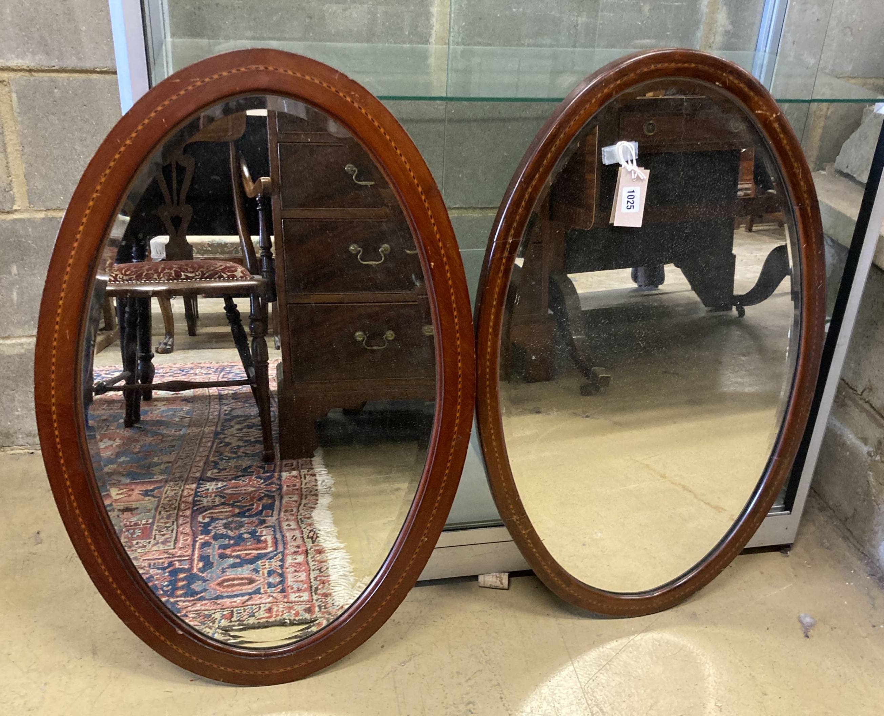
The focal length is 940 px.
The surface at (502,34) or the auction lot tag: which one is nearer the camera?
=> the auction lot tag
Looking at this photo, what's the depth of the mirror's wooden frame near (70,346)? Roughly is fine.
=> 118 cm
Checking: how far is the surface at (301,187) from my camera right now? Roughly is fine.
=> 124 cm
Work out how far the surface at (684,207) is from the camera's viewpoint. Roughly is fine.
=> 137 cm
